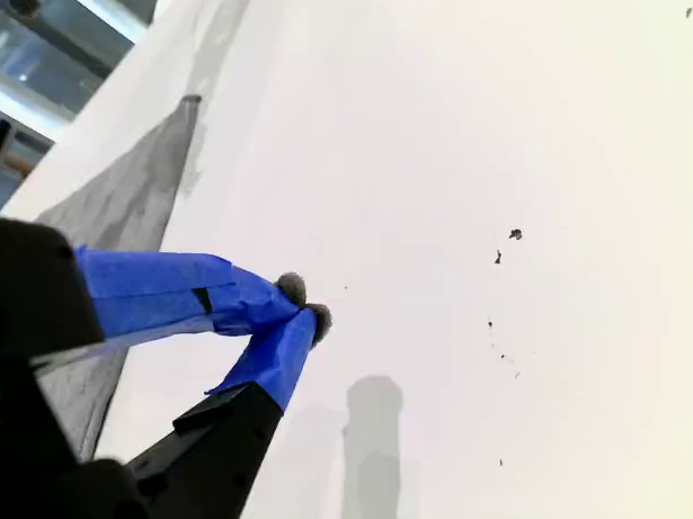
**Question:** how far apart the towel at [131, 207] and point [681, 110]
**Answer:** 41.0cm

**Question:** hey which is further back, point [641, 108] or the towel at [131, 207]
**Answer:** the towel at [131, 207]

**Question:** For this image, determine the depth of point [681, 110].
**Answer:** 13.7cm

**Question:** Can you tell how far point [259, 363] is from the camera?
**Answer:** 11.0cm

